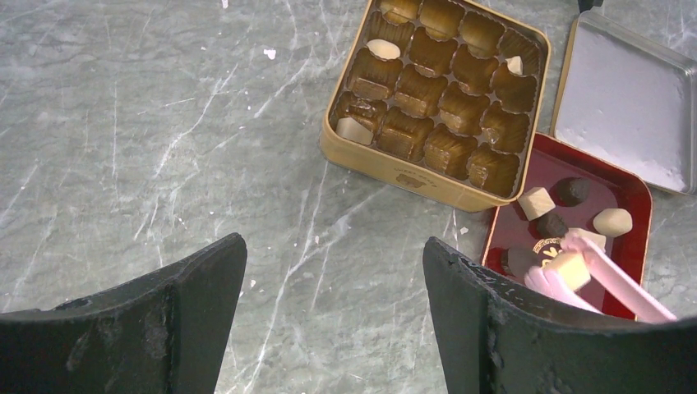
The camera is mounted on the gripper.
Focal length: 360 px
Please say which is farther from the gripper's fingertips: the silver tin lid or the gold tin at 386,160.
The silver tin lid
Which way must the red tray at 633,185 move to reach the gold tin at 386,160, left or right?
Left
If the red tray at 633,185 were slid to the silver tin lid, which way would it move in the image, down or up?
Up
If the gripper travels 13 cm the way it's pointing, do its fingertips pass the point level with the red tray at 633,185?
Nope
